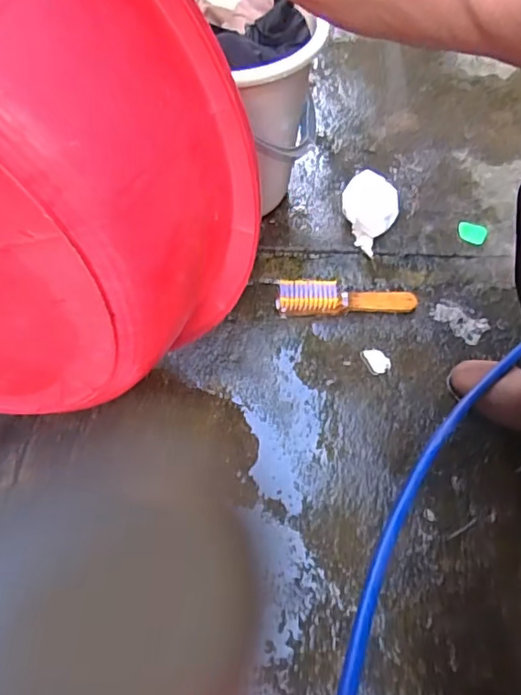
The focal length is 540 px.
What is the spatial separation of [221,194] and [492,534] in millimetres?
537

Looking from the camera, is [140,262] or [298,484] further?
[298,484]

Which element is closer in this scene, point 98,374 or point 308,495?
point 98,374

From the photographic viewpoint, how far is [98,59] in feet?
1.23

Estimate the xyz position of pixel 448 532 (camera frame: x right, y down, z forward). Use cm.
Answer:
(24.1, 23.7, 68.8)

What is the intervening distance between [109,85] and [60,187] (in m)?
0.08

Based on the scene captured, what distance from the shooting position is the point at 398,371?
32.04 inches

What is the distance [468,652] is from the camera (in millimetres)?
620

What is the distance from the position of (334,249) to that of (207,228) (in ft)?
1.43

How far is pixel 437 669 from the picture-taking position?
611 millimetres

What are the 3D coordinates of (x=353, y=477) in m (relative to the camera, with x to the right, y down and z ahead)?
(0.126, 0.177, 0.730)

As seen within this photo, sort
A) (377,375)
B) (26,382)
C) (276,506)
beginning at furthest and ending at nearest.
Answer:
(377,375) → (276,506) → (26,382)

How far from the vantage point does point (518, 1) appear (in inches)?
9.11

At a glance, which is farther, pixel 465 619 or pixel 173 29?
pixel 465 619

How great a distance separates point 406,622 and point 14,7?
0.70m

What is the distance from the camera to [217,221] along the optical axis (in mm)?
537

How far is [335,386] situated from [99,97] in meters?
0.54

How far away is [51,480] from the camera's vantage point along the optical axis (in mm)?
735

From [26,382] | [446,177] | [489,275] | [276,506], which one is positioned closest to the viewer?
[26,382]

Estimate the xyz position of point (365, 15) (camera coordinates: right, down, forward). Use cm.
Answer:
(5.5, -17.5, 28.3)

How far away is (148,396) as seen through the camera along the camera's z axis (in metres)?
0.79

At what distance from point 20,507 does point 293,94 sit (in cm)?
70.1

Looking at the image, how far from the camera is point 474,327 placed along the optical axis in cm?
84.9
